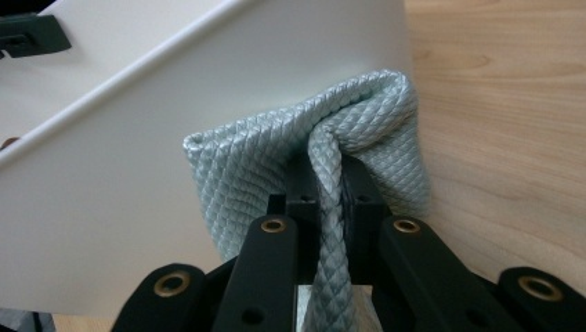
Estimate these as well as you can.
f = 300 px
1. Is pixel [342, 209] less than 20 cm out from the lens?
yes
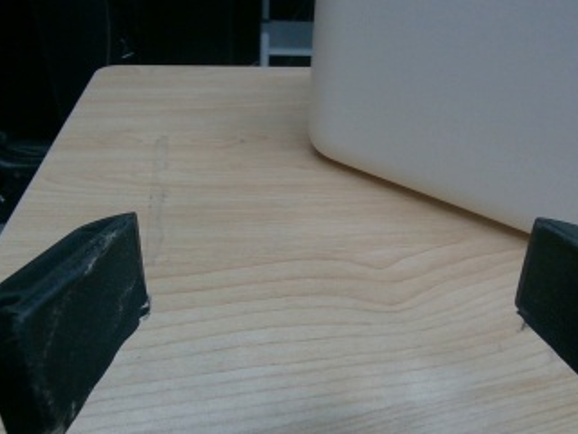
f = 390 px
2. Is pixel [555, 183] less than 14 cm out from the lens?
no
